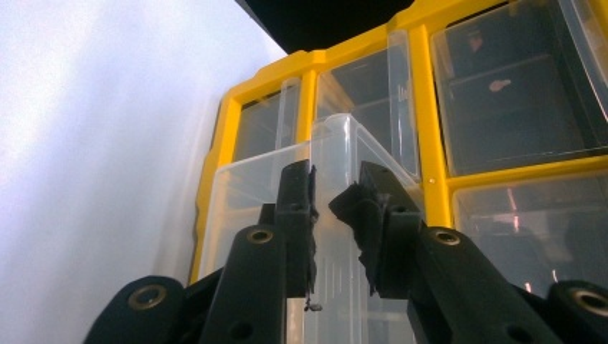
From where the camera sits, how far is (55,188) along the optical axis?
0.665ft

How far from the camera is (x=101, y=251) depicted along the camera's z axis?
219 mm

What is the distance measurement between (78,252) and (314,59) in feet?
0.753

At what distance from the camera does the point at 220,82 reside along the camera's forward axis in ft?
1.124

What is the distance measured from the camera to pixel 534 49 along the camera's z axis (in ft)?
0.596

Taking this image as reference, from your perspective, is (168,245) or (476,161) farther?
(168,245)

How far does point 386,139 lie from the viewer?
211 millimetres

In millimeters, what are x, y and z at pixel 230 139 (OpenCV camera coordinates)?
(-72, -31, 309)

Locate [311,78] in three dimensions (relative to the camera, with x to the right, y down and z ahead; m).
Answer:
(0.007, -0.081, 0.271)

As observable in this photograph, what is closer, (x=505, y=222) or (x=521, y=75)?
(x=505, y=222)

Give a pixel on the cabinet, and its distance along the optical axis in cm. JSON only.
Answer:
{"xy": [423, 108], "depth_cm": 20.0}

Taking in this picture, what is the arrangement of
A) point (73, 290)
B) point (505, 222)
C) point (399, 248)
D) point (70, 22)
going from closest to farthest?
1. point (399, 248)
2. point (505, 222)
3. point (73, 290)
4. point (70, 22)

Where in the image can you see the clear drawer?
(250, 194)

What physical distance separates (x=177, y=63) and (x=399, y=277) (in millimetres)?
294

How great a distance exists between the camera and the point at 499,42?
0.644 feet

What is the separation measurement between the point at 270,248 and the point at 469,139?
6.34 inches

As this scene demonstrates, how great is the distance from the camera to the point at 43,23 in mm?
213

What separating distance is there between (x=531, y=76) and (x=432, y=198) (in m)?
0.091

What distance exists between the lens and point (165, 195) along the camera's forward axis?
267 mm
